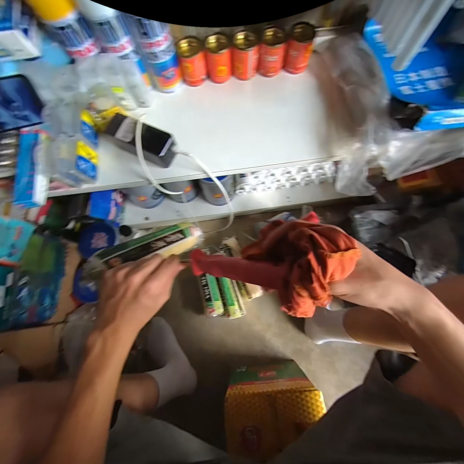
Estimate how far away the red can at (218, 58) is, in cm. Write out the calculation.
Edge pixels: (216, 32), (222, 83)
Physical span ≈ 10.9 cm
Span in the image = √((222 - 216)² + (83 - 32)²) = 51 px
Focal length ≈ 210 px
Depth = focal length × physical span / span in the image = 210 × 10.9 / 51 = 44.9 cm
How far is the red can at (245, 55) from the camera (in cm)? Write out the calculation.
Edge pixels: (245, 29), (245, 80)
Physical span ≈ 11.1 cm
Span in the image = 80 - 29 = 51 px
Depth = focal length × physical span / span in the image = 210 × 11.1 / 51 = 45.7 cm
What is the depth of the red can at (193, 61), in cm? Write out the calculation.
Edge pixels: (188, 36), (198, 86)
Physical span ≈ 11.1 cm
Span in the image = √((198 - 188)² + (86 - 36)²) = 51 px
Depth = focal length × physical span / span in the image = 210 × 11.1 / 51 = 45.7 cm
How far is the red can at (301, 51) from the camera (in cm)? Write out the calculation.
Edge pixels: (304, 21), (295, 74)
Physical span ≈ 11.4 cm
Span in the image = √((304 - 295)² + (74 - 21)²) = 54 px
Depth = focal length × physical span / span in the image = 210 × 11.4 / 54 = 44.3 cm
